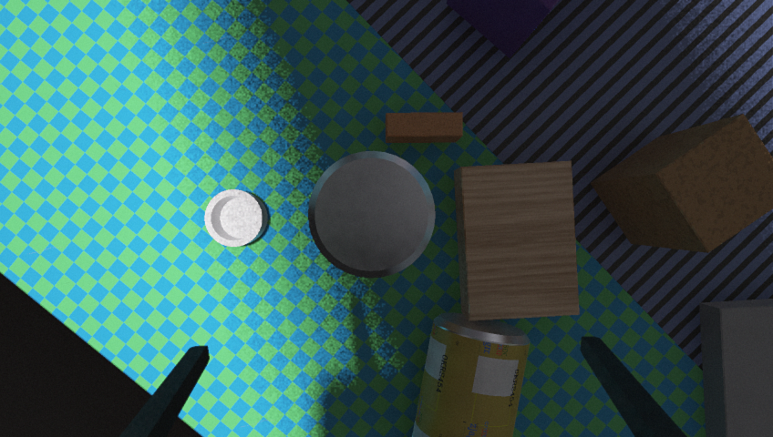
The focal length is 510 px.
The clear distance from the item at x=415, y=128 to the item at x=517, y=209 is 21 mm.
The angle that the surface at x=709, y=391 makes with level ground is 90°.
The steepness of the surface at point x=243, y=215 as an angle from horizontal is 0°.
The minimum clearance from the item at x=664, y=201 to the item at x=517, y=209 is 26 mm.
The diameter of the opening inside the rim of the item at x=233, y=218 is 31 mm.
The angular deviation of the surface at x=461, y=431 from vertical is 76°.
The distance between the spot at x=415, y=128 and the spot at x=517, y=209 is 89 mm.
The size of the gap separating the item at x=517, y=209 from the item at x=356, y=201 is 28 mm.
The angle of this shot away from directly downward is 1°.
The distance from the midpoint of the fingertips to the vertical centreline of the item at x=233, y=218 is 110 mm.
